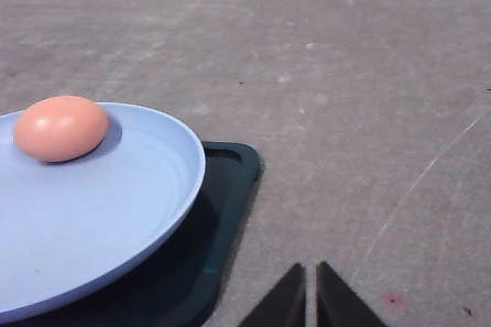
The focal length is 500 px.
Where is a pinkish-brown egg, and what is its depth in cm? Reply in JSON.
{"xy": [58, 129], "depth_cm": 32.6}
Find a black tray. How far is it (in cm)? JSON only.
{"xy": [161, 302], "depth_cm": 25.1}
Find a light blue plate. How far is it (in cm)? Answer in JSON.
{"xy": [43, 233], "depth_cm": 29.1}
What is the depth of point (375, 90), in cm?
44.8
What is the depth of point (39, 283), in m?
0.260
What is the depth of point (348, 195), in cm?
32.8
